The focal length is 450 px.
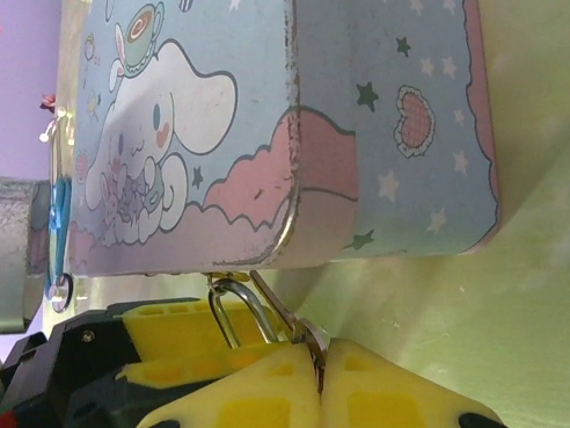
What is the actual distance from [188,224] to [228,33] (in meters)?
0.04

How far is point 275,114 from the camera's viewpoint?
0.08 m

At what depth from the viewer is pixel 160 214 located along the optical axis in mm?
119

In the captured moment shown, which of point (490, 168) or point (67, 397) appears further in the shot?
point (67, 397)

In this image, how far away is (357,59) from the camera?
0.09 meters

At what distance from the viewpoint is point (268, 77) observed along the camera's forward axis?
0.269 ft

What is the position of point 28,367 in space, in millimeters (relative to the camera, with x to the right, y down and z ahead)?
(-85, 51, 156)

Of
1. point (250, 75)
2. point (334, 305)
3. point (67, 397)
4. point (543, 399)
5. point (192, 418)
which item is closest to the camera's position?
point (192, 418)

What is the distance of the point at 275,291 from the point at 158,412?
13.9 centimetres

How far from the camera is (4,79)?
29.84 inches

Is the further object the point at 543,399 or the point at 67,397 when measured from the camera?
the point at 67,397

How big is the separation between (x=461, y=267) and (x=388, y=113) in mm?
62

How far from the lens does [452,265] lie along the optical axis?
135mm

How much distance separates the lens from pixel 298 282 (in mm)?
195

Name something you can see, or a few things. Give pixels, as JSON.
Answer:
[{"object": "thin silver shackle", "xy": [240, 305]}, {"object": "small dark key", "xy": [309, 338]}]

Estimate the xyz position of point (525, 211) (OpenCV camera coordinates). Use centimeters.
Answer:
(6.4, -0.1, 11.7)

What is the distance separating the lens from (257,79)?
8.4 centimetres

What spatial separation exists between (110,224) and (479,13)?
135 millimetres
